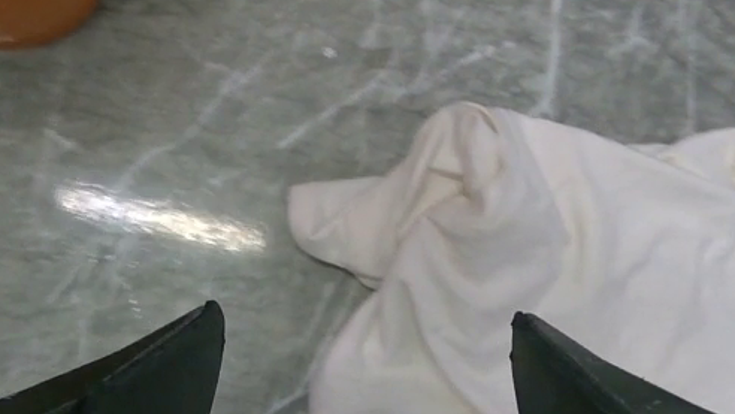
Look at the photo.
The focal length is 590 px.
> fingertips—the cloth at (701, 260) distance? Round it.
33 centimeters.
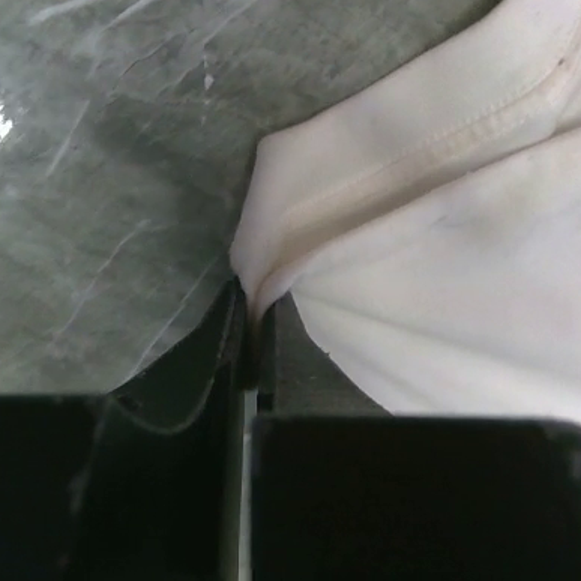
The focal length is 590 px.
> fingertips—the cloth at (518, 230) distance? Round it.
7 centimeters.
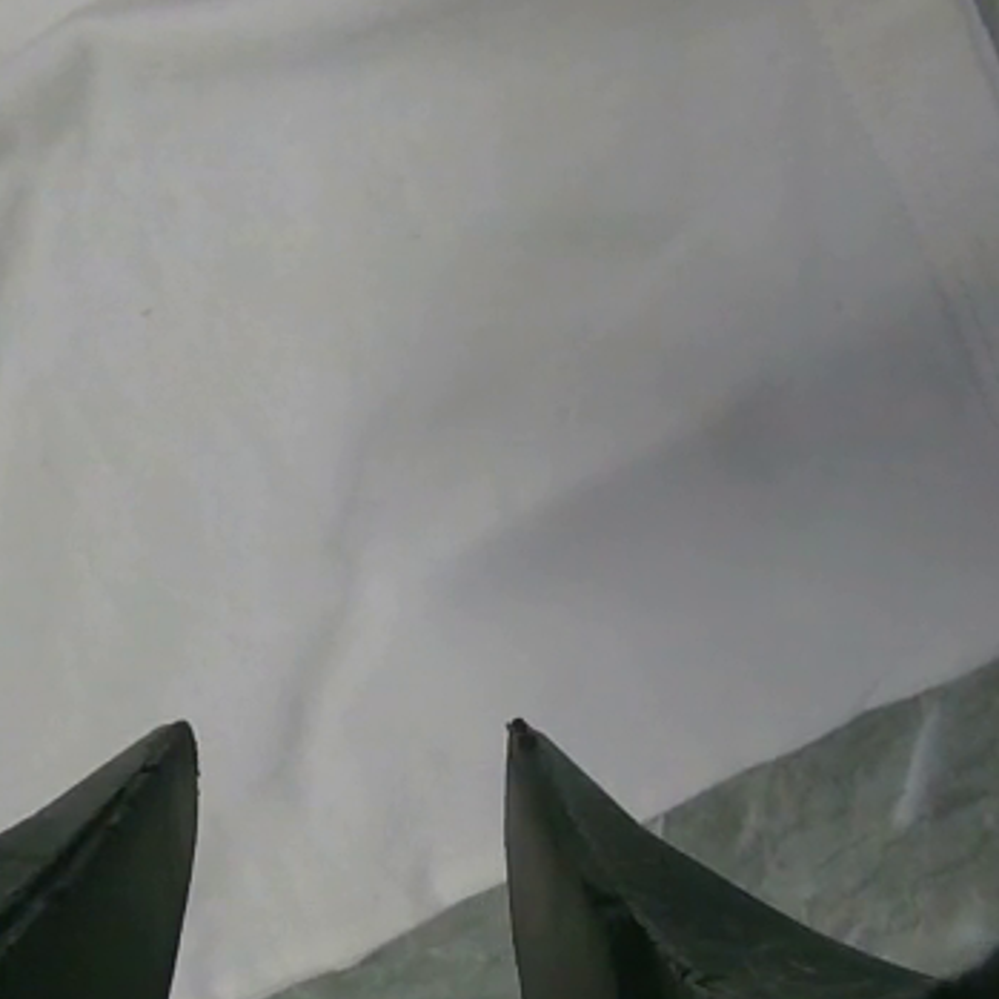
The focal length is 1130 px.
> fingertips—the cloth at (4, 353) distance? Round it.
11 centimeters.
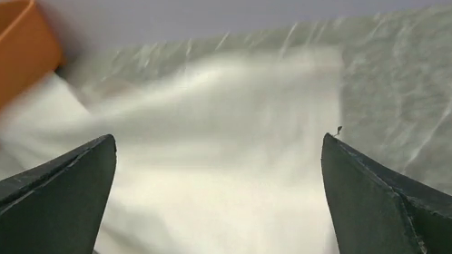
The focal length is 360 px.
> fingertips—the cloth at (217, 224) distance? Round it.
36 centimeters.
